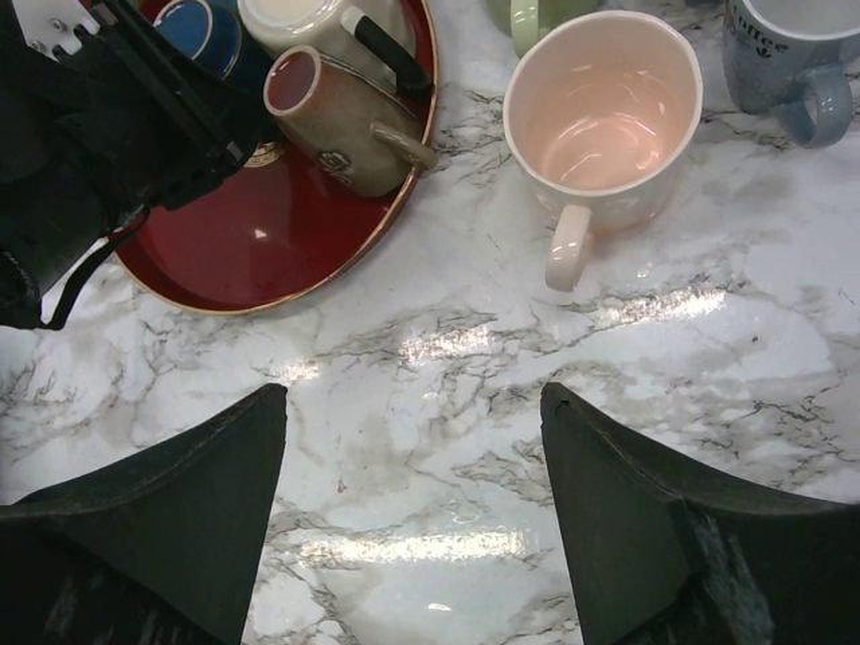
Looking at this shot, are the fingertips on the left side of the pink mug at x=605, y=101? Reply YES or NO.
YES
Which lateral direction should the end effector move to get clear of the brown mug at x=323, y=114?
right
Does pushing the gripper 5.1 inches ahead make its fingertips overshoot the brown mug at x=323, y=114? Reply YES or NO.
NO
